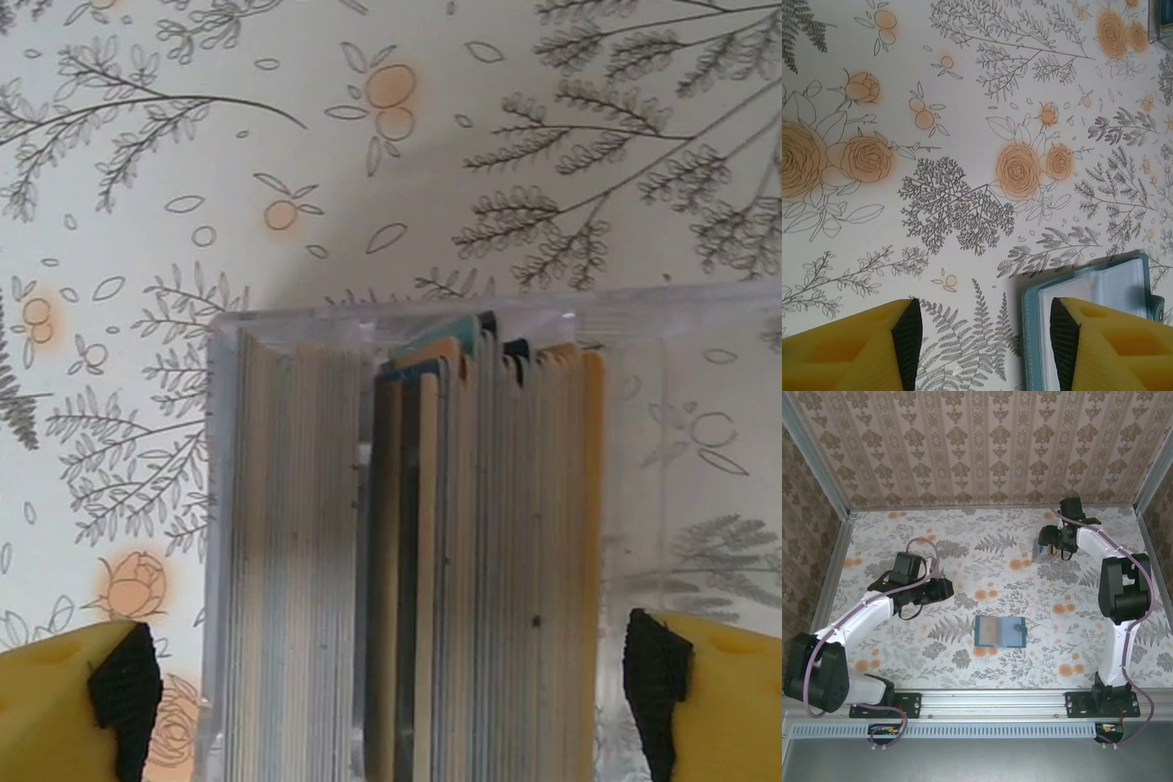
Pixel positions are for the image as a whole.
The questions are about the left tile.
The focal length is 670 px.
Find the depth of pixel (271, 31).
Roughly 0.177 m from the viewpoint.
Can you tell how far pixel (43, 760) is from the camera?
Approximately 0.063 m.
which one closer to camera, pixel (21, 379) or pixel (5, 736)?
Looks like pixel (5, 736).
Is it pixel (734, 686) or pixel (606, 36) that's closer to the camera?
Pixel (734, 686) is in front.
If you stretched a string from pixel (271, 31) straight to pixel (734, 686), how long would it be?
I get 0.180 m.
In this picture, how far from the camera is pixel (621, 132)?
It's 0.155 m away.
